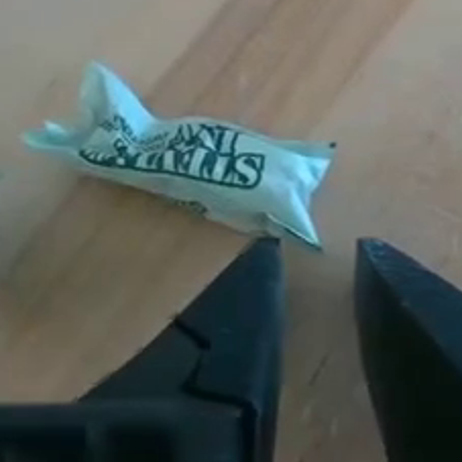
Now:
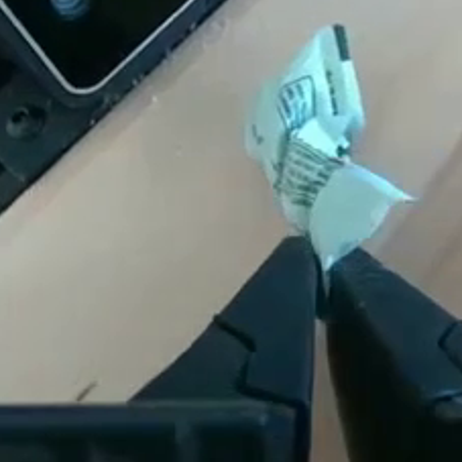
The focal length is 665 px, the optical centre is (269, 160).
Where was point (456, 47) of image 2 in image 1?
[121, 47]
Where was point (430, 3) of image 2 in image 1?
[104, 1]
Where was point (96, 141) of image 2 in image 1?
out of view
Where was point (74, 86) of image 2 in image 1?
out of view
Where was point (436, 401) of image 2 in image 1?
on the gripper
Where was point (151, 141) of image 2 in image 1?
out of view
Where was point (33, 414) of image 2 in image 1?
on the gripper
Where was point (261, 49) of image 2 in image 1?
out of view
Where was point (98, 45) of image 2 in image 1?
out of view
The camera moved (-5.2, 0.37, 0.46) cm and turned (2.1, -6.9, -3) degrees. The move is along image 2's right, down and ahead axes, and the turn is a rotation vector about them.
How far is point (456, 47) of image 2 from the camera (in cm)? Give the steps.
Match in image 1: (121, 47)
Lens distortion: small
Without the rotation = (121, 47) rotated by (-2.1, 6.9, 3) degrees = (209, 68)
Parallax in x = 209 - 456 = -247 px
Pixels from centre = 209 - 269 = -60 px
Depth = (focal length * move right - pixels from centre * move ahead) / parallax = (665 * (-5.2) - (-60) * 0.46) / (-247) = (-3458 - (-27.6)) / (-247) = -3430.4 / (-247) = 13.9 cm
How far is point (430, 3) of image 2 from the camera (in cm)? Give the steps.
Match in image 1: (104, 1)
Lens distortion: small
Without the rotation = (104, 1) rotated by (-2.1, 6.9, 3) degrees = (195, 24)
Parallax in x = 195 - 430 = -235 px
Pixels from centre = 195 - 269 = -74 px
Depth = (focal length * move right - pixels from centre * move ahead) / parallax = (665 * (-5.2) - (-74) * 0.46) / (-235) = (-3458 - (-34.04)) / (-235) = -3423.96 / (-235) = 14.6 cm
